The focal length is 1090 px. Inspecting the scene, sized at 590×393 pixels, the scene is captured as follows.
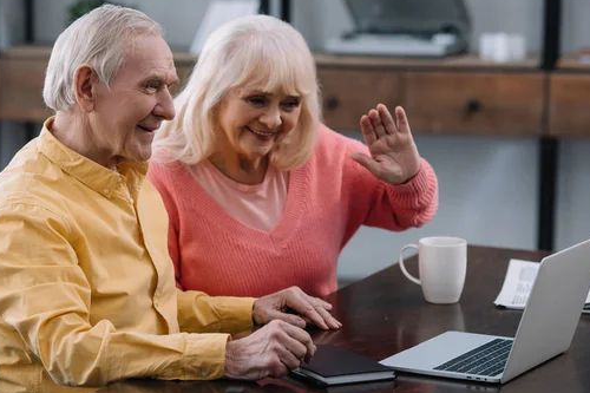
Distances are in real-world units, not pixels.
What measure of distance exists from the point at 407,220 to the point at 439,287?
1.37 ft

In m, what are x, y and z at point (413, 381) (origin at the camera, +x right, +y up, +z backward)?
(0.17, -0.27, -1.57)

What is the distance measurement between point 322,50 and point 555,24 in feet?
3.08

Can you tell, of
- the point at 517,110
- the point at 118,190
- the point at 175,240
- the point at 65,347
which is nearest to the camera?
the point at 65,347

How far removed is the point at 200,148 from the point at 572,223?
8.09 feet

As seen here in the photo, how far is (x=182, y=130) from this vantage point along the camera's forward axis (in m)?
2.25

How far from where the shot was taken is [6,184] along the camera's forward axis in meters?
1.62

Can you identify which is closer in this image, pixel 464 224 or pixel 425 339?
pixel 425 339

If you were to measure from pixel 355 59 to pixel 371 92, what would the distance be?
0.48 ft

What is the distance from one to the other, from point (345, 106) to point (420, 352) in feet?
7.48

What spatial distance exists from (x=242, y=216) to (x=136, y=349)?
0.75m

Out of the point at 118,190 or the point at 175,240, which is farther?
the point at 175,240

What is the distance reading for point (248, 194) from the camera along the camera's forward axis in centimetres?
227

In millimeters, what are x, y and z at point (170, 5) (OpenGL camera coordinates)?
(-514, 790, -4501)

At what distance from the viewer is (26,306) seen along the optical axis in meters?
1.51

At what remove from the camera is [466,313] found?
6.55 feet

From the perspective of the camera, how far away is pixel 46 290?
5.01ft

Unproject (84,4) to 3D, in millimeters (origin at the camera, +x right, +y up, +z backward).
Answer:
(-825, 753, -4263)

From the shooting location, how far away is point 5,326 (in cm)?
166

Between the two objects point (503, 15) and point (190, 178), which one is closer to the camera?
point (190, 178)

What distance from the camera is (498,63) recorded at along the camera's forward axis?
3856mm

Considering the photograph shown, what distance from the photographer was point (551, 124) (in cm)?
381

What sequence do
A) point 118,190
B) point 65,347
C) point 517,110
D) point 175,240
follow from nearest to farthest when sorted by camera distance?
point 65,347 < point 118,190 < point 175,240 < point 517,110
